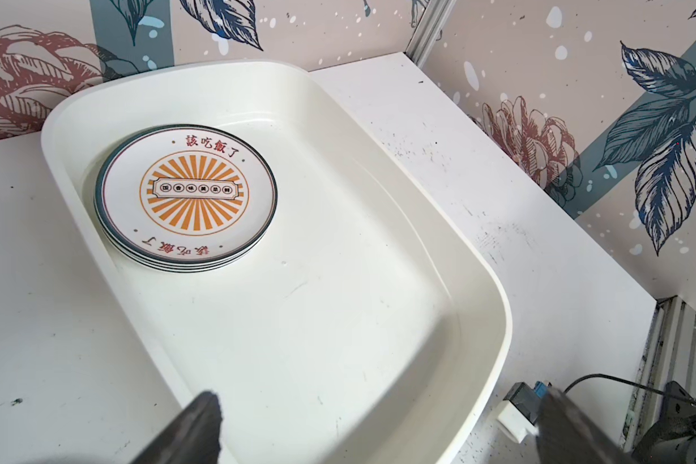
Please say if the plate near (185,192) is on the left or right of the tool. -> Left.
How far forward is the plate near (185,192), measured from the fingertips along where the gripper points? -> 326 millimeters.
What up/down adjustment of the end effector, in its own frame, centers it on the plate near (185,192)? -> 111 millimeters down.
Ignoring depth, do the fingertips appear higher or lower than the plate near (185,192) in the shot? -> Lower.
